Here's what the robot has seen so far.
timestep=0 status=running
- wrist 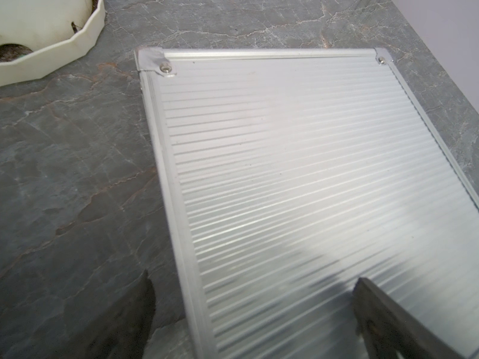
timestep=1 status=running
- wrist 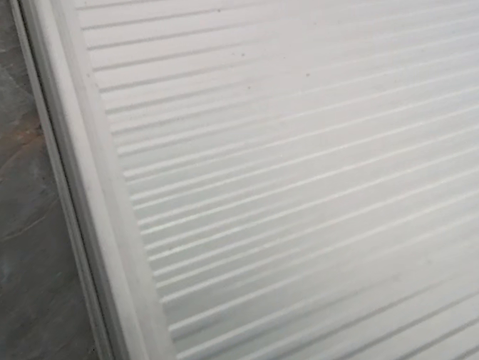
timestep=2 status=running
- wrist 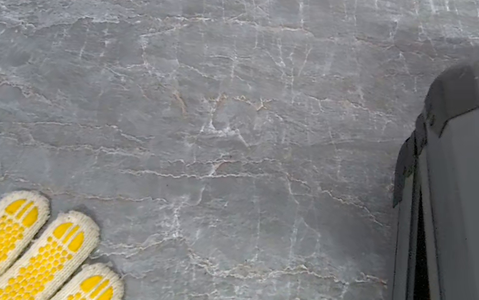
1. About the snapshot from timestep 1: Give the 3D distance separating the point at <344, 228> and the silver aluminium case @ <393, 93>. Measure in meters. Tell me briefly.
Around 0.039 m.
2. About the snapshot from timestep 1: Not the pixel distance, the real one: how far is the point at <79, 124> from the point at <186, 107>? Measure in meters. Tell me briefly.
My estimate is 0.024 m.
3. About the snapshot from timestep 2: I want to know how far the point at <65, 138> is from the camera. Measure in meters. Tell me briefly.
Around 0.296 m.
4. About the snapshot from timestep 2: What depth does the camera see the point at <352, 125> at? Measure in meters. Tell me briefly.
0.282 m.
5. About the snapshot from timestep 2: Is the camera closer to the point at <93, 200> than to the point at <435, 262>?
no
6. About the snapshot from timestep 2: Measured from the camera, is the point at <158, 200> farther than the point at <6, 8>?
no
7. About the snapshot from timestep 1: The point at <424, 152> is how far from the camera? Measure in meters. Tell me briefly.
About 0.124 m from the camera.
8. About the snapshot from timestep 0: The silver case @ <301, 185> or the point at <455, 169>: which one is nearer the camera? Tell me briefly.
It's the silver case @ <301, 185>.
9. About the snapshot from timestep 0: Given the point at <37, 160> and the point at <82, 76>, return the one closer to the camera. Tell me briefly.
It's the point at <37, 160>.
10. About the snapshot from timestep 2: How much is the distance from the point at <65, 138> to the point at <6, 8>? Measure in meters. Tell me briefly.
About 0.117 m, straight-line.
